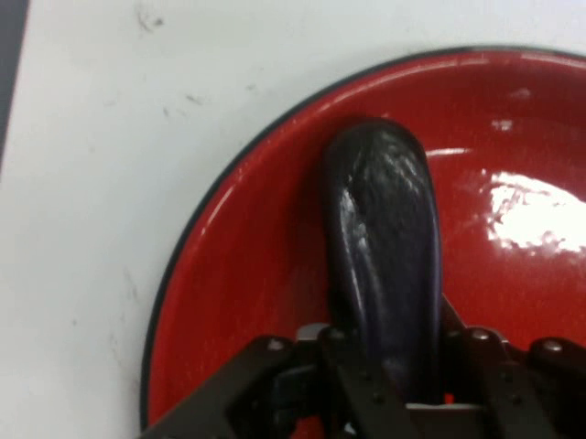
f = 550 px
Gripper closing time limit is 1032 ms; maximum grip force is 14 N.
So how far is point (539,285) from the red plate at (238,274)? approximately 11.9cm
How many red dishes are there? There is one red dish.
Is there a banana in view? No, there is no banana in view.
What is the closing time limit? 1032 ms
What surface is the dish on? It is on a white surface with some dark scuff marks.
